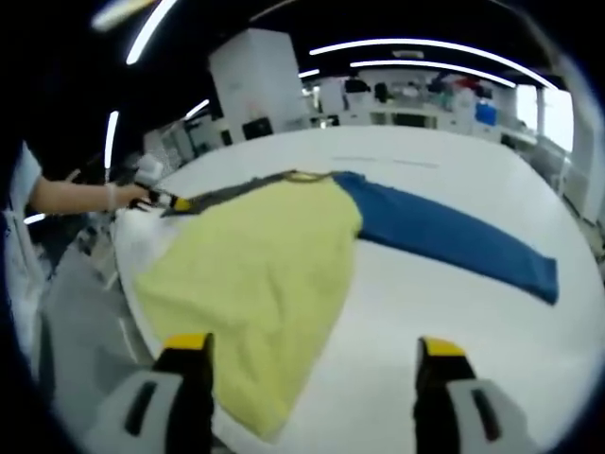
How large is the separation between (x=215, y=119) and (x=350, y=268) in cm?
375.8

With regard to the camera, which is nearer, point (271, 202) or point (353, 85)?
point (271, 202)

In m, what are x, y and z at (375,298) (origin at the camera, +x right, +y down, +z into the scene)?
(0.063, 0.052, 0.179)

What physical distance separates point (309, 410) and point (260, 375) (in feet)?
0.164

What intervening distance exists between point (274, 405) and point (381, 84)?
622.9 cm

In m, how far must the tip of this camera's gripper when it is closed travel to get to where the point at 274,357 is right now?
0.061

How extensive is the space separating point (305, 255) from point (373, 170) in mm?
288

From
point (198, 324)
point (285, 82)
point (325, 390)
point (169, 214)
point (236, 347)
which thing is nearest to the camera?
point (325, 390)

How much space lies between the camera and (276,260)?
0.241 metres

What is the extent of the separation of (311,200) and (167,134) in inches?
230.15

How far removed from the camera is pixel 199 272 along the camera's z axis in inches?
10.05

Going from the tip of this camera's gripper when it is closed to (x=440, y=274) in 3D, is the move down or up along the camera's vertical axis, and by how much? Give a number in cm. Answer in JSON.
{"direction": "up", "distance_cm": 2.3}

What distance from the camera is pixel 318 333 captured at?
0.160 meters

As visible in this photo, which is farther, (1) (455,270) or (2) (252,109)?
(2) (252,109)

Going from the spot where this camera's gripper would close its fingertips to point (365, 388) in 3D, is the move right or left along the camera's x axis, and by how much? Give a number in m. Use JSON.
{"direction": "right", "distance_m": 0.030}

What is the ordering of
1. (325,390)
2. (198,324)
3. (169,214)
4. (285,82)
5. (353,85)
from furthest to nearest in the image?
(353,85), (285,82), (169,214), (198,324), (325,390)

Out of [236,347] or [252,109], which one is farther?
[252,109]

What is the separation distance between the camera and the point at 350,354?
0.471 ft

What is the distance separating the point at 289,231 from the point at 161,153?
579.4 cm

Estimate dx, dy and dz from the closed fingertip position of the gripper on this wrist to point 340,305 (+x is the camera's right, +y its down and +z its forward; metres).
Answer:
(0.017, 0.002, 0.053)

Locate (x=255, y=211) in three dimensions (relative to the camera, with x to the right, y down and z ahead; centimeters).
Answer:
(-10.2, -6.2, 35.4)

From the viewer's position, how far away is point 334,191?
0.346 meters

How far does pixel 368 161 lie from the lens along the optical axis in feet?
1.505

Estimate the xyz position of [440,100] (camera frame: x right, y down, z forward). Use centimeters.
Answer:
(342.2, -381.9, 335.3)

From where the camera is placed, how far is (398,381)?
4.54 inches

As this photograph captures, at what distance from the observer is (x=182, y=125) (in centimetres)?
388.3

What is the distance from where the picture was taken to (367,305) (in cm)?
17.6
